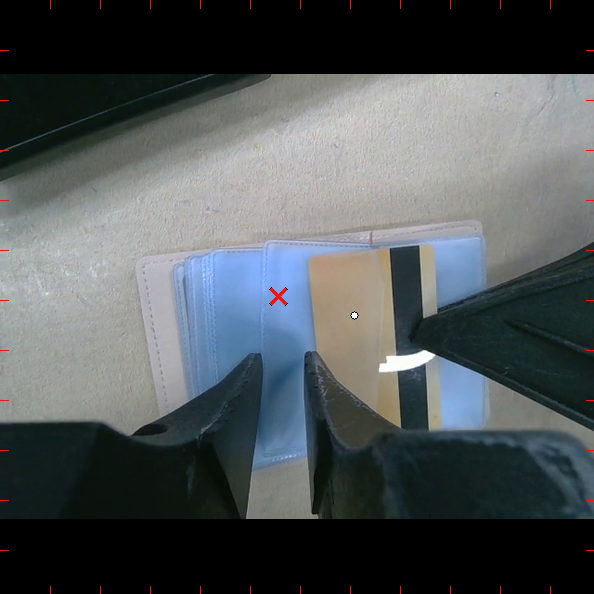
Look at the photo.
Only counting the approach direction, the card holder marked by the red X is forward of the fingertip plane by 22 mm.
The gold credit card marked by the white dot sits 158 mm from the camera.
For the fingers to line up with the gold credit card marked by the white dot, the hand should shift 31 mm right.
